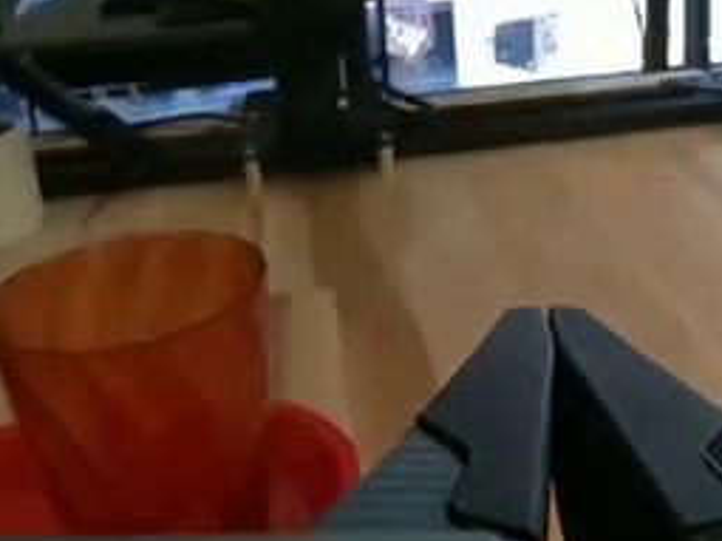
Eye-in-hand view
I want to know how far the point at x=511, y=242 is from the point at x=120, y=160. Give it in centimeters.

roughly 33.8 centimeters

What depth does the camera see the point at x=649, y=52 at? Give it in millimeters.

roughly 3179 millimeters

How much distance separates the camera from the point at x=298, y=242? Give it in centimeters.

roughly 62.9 centimeters

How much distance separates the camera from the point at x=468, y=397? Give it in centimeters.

roughly 8.1 centimeters

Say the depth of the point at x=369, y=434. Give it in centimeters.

roughly 42.6 centimeters

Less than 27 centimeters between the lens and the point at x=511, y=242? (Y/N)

N

